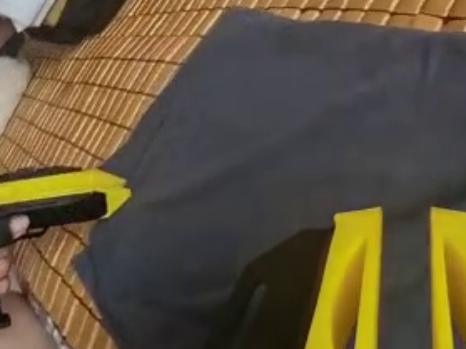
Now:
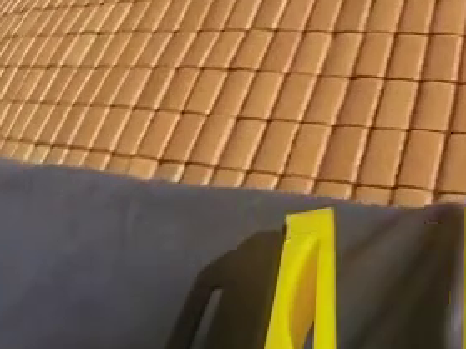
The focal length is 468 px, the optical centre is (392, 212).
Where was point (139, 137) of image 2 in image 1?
[417, 1]
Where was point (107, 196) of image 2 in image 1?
[393, 45]
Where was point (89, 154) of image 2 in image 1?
[366, 14]
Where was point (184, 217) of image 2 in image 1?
out of view
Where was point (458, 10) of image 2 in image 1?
out of view
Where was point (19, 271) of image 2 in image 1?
[285, 109]
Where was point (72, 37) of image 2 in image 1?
out of view
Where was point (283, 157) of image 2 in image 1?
out of view
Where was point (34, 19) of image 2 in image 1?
out of view
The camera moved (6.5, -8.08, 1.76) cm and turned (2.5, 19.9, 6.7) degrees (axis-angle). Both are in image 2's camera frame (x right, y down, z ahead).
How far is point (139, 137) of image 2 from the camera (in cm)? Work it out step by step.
Same point in image 1: (417, 1)
Lens distortion: too large to triangulate
Depth by eye ≈ 28.9 cm
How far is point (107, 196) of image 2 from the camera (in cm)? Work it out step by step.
Same point in image 1: (393, 45)
Lens distortion: too large to triangulate
Depth by eye ≈ 26.4 cm
